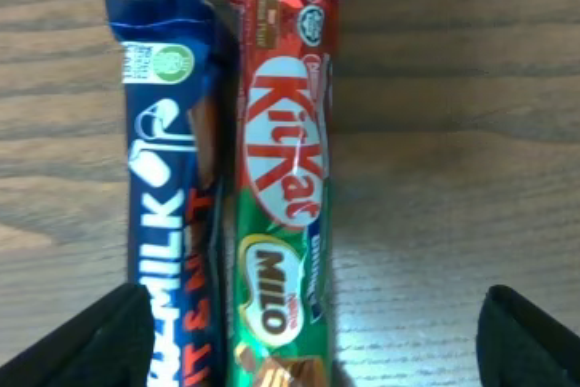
What's the horizontal offset of the KitKat Milo bar near x=283, y=0 from the tool tip in this view?
0.5 cm left
How far forward along the gripper's pointing direction does the KitKat Milo bar near x=283, y=0 sit relative to the gripper's fingertips?
roughly 5.2 cm
vertical distance from gripper axis to the KitKat Milo bar near x=283, y=0 (end-effector frame)?
4.6 cm up
